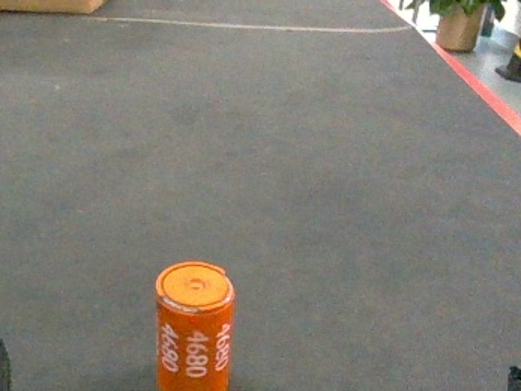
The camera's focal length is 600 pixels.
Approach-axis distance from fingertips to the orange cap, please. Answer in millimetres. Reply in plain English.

The forward distance from the fingertips along the tool axis to the orange cap is 182 mm.

